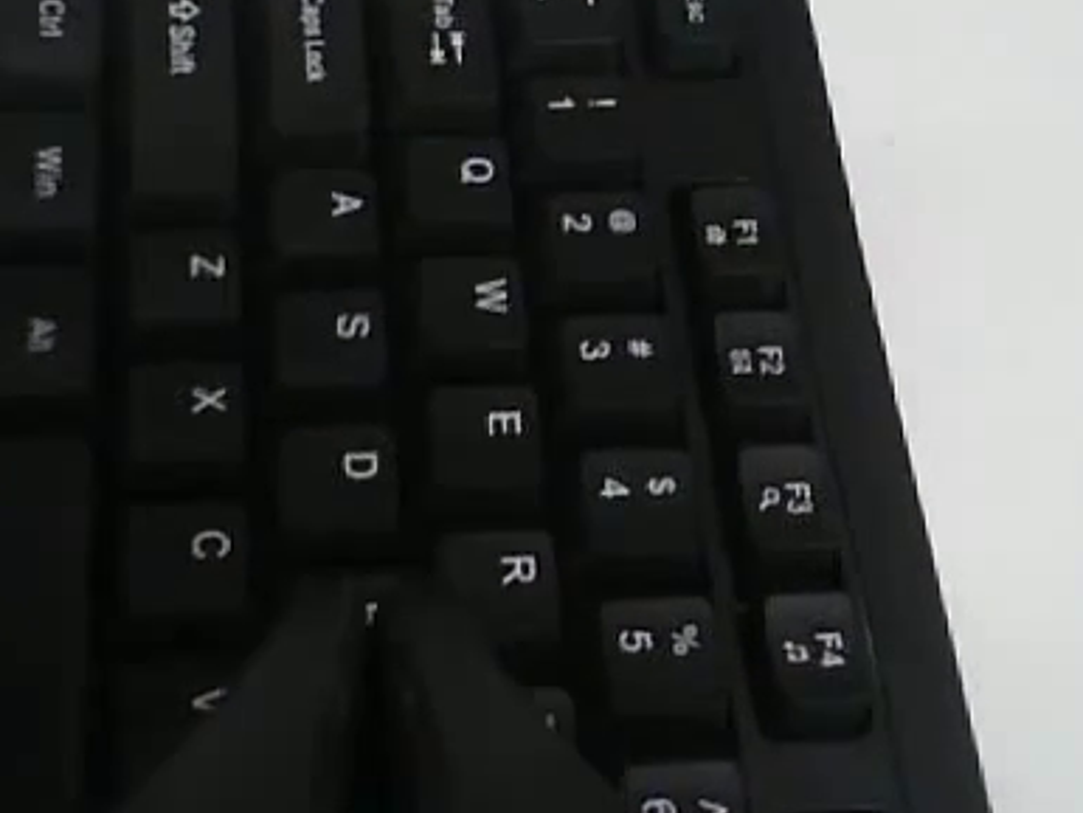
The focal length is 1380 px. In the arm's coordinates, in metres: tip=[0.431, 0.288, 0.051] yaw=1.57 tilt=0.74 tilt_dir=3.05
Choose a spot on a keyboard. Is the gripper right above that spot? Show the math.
Keyboard: pixel (257, 274)
Where the gripper would land: (313, 799)
Offset right in the image: about -0.010 m
Offset up in the image: about 0.066 m
Image right, in the arm's axes = (cos(yaw), sin(yaw)) = (cos(1.57), sin(1.57)) = (0.001, 1.000)
Image up, in the arm's axes = (-sin(yaw), cos(yaw)) = (-1.000, 0.001)
Move = offset right * image right + offset up * image up = -0.010 * (0.001, 1.000) + 0.066 * (-1.000, 0.001) = (-0.066, -0.010) m
Target = tip + move = (0.431, 0.288) + (-0.066, -0.010) = (0.365, 0.278) m
Distance to move = sqrt((-0.066)^2 + (-0.010)^2) = 0.067 m
Lined up (within 0.02 m)? 0.067 >= 0.02, so no
